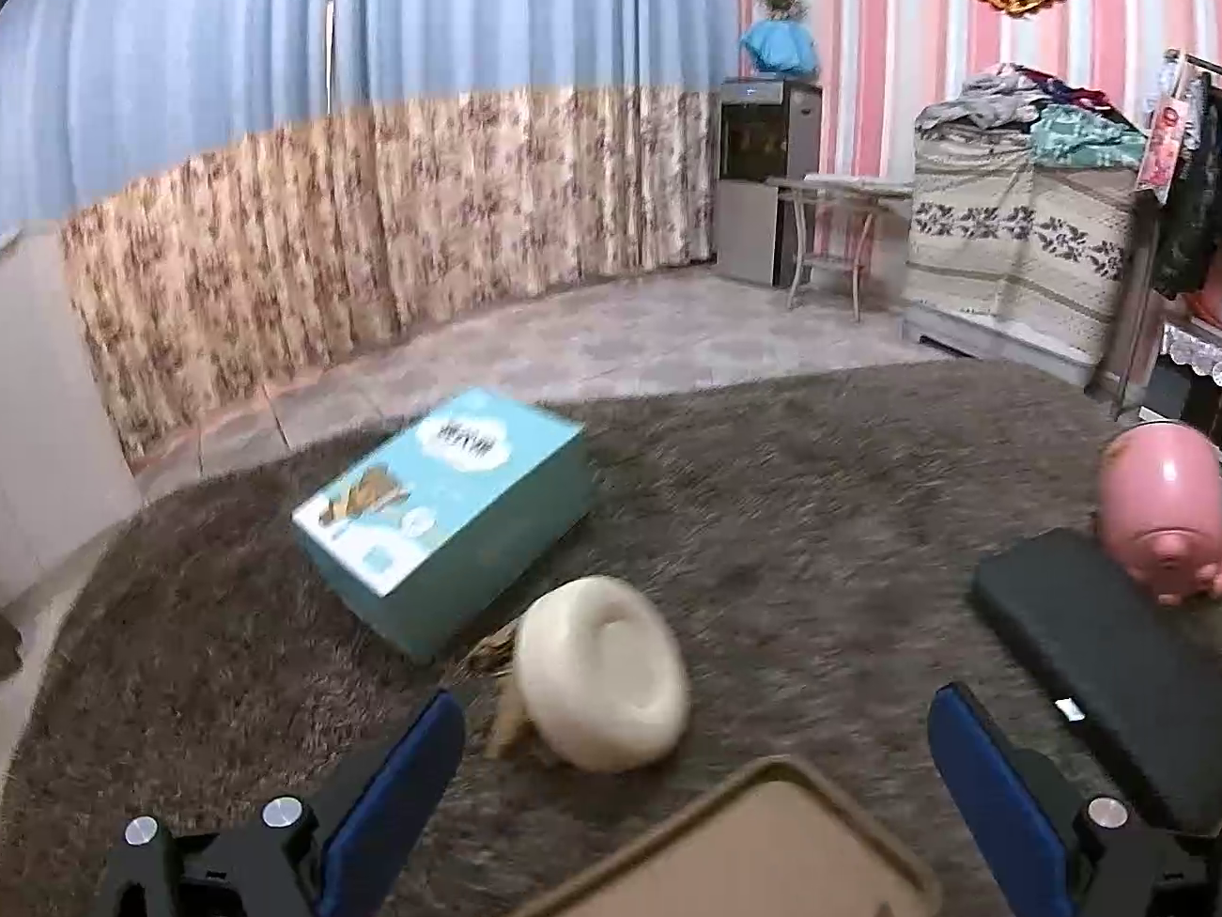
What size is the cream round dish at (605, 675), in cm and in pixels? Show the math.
Physical span ≈ 5.8 cm
Edges: (569, 582), (631, 768)
Apparent span = sqrt((631 - 569)^2 + (768 - 582)^2) = 196 px
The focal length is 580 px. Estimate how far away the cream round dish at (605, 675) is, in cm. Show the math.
Depth = focal length * physical span / apparent span = 580 * 5.8 / 196 = 17.2 cm
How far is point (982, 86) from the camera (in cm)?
131.0
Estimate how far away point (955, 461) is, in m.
0.299
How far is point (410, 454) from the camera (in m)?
0.220
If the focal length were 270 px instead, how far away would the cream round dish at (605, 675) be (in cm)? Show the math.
Depth = focal length * physical span / apparent span = 270 * 5.8 / 196 = 8.0 cm
